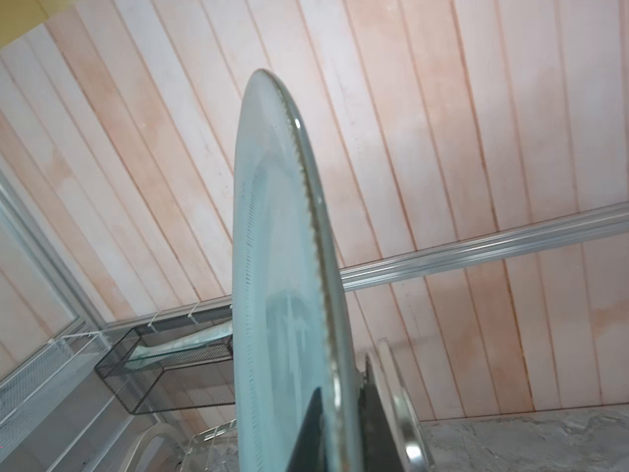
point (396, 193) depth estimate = 55.8 centimeters.
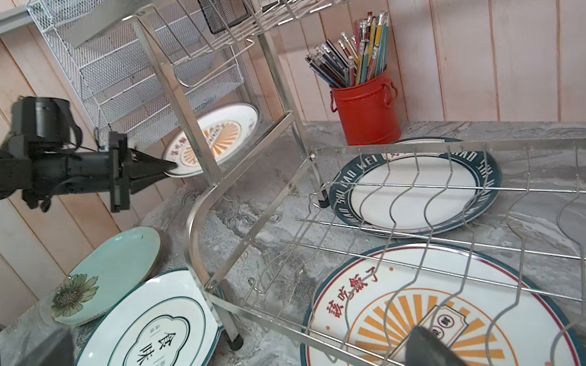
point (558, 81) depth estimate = 50.7 centimeters.
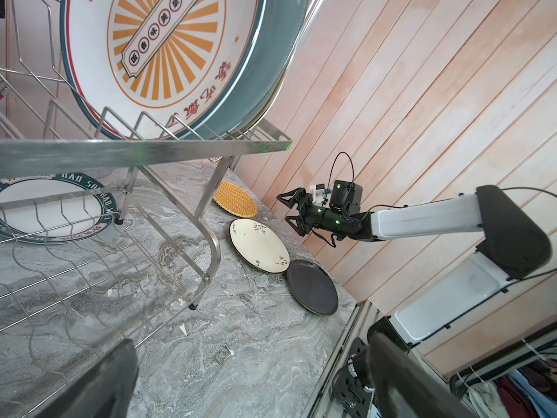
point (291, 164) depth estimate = 93.4 centimeters.
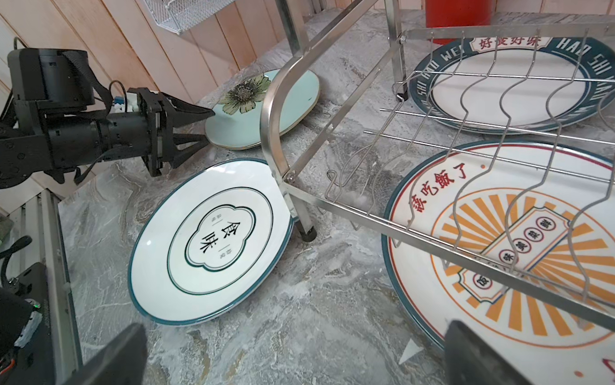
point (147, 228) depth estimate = 37.2 centimeters.
